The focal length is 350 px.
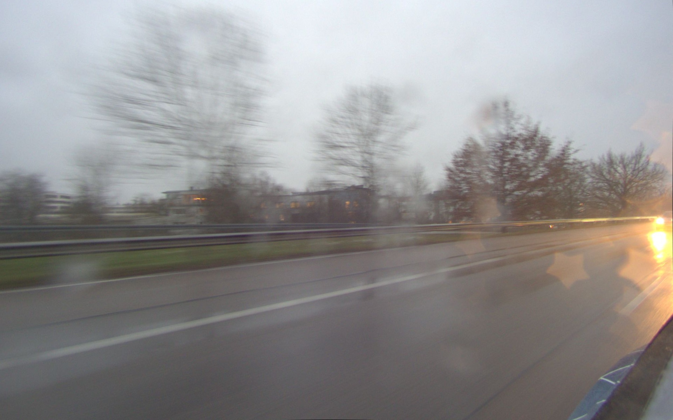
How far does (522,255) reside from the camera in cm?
1087

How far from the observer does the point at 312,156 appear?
1685 cm

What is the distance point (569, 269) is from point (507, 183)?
24808mm

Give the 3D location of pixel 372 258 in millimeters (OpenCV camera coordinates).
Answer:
(1205, 1482, 10288)

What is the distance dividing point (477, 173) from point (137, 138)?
28932 mm

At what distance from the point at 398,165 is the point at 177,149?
37.3ft

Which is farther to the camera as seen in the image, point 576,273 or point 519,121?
point 519,121

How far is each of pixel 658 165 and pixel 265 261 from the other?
223ft

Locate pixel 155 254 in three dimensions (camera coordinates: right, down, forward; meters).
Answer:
(-6.65, 1.78, 13.15)

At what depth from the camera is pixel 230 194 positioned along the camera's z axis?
2903 centimetres

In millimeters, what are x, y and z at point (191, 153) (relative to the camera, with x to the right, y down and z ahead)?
(-4662, -1689, 11526)

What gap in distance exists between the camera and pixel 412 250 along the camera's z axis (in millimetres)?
12042

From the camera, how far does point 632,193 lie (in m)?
50.1

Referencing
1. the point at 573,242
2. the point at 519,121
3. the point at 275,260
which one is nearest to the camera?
the point at 275,260

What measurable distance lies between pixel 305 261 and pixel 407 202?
43.1 meters

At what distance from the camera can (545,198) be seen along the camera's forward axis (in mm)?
32594

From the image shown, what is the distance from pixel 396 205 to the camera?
51.6 meters

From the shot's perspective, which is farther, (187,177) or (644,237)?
(644,237)

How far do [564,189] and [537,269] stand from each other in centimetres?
3696

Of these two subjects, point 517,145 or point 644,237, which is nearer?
point 644,237

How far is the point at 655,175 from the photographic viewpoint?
52473mm

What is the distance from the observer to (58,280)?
6848mm

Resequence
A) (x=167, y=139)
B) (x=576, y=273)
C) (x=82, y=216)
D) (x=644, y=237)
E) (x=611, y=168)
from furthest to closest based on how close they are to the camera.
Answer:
(x=611, y=168)
(x=82, y=216)
(x=644, y=237)
(x=167, y=139)
(x=576, y=273)
